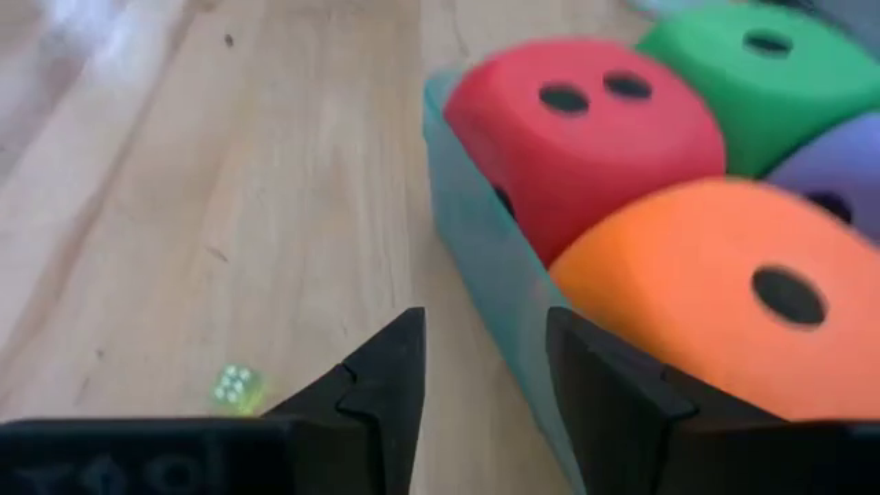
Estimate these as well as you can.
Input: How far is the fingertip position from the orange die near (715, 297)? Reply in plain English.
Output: Straight-line range from the fingertips to the orange die near (715, 297): 56 millimetres.
